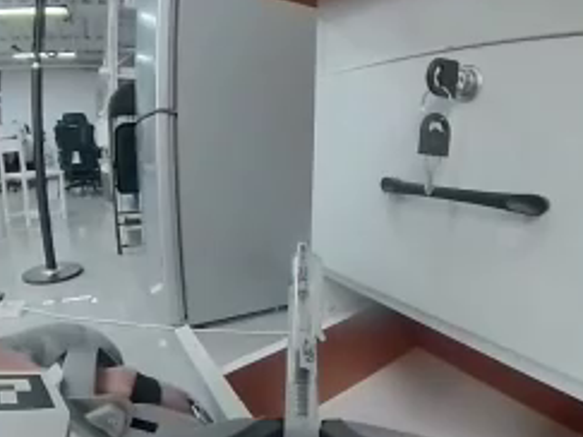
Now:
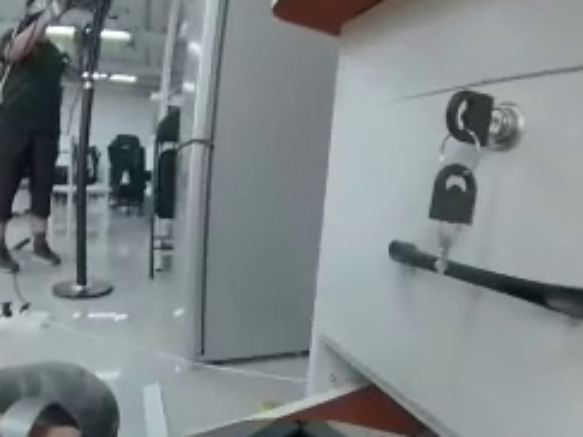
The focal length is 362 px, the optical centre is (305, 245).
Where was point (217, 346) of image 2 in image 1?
[199, 310]
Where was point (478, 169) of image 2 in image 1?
[451, 115]
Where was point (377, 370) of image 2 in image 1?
[376, 287]
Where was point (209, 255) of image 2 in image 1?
[183, 223]
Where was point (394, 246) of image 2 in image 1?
[385, 181]
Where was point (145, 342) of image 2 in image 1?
[125, 316]
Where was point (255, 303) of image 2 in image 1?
[231, 265]
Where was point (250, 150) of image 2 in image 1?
[213, 116]
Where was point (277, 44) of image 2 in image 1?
[230, 6]
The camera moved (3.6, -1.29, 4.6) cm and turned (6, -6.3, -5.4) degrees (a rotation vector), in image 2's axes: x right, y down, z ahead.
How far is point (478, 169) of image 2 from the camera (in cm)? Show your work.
Match in image 1: (451, 115)
Lens distortion: too large to triangulate
Depth ≈ 16.5 cm
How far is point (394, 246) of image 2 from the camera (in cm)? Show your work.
Match in image 1: (385, 181)
Lens distortion: small
Corrected for the turn = (385, 181) rotated by (-6, 6.3, 5.4) degrees = (431, 228)
Disparity in x = 431 − 394 = 37 px
Pixels from centre = 431 − 305 = 126 px
Depth = (focal length × move right − pixels from centre × move ahead) / disparity = (362 × 3.6 − 126 × 4.6) / 37 = (1303.2 − 579.6) / 37 = 723.6 / 37 = 19.6 cm
